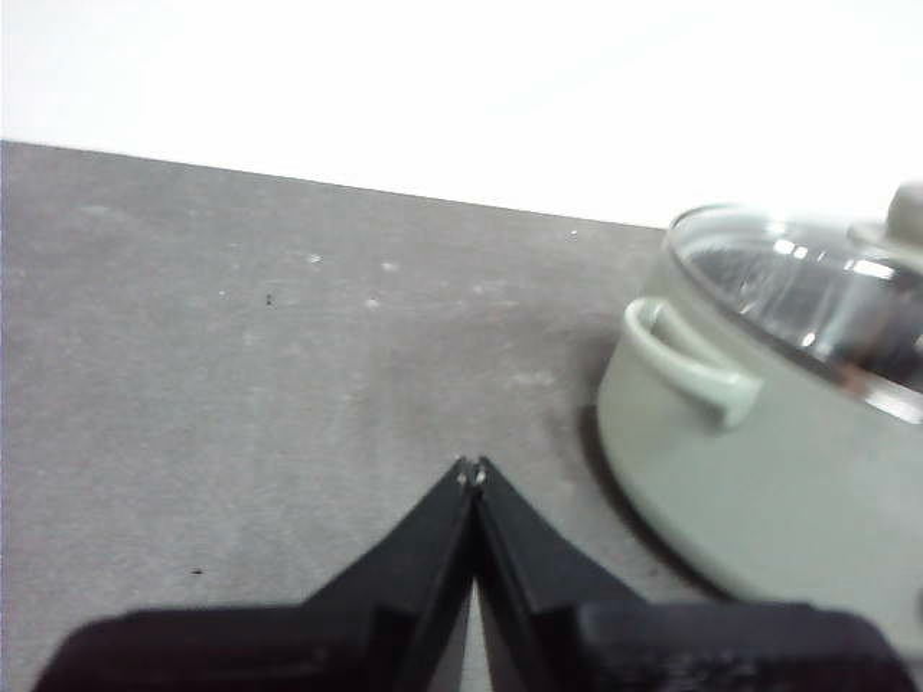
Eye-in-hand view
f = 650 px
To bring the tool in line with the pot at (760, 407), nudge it right.
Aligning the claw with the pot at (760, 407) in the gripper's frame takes 121 mm to the right and 48 mm down.
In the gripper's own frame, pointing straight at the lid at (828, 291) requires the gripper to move down.
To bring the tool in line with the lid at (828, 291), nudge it right.
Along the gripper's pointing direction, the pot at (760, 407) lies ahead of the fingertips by 134 mm.
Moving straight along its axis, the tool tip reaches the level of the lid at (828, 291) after 305 mm.
